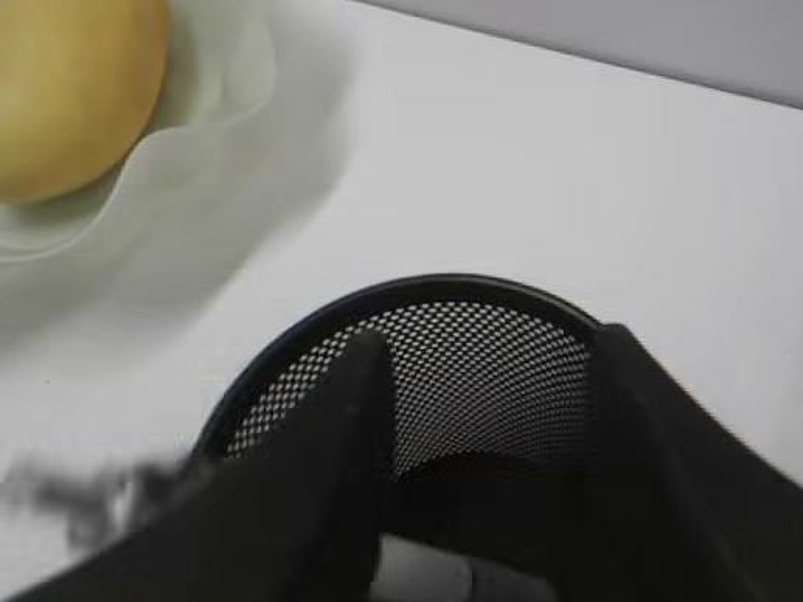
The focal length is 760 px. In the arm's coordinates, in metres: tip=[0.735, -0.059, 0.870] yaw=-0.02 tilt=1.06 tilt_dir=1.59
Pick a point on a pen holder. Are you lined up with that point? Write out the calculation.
Pen holder: pixel (466, 337)
Going straight down, the gripper lands at: (512, 533)
Offset right in the picture ~ -0.007 m
Offset up in the picture ~ 0.026 m
Picture right, in the arm's axes = (cos(yaw), sin(yaw)) = (cos(-0.02), sin(-0.02)) = (1.000, -0.020)
Picture up, in the arm's axes = (-sin(yaw), cos(yaw)) = (0.020, 1.000)
Move = offset right * picture right + offset up * picture up = -0.007 * (1.000, -0.020) + 0.026 * (0.020, 1.000) = (-0.006, 0.026) m
New position = tip + move = (0.735, -0.059) + (-0.006, 0.026) = (0.729, -0.033) m
Distance to move = sqrt((-0.006)**2 + 0.026**2) = 0.027 m
Lined up (within 0.02 m)? 0.027 >= 0.02, so no
